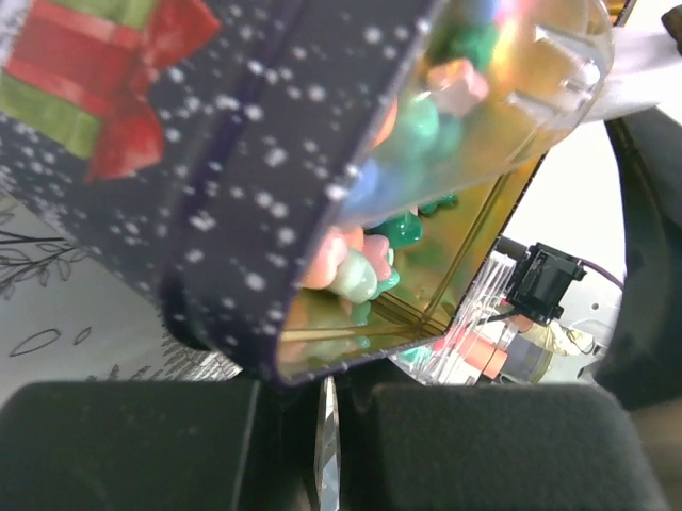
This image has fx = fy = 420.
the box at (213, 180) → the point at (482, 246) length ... 15.2 centimetres
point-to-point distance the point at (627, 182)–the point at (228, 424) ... 15.0 centimetres
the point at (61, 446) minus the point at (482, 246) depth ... -14.7 centimetres
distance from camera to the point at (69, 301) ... 8.1 centimetres
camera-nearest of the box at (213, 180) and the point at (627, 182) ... The box at (213, 180)
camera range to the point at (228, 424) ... 3.2 centimetres
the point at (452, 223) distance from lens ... 18.3 centimetres
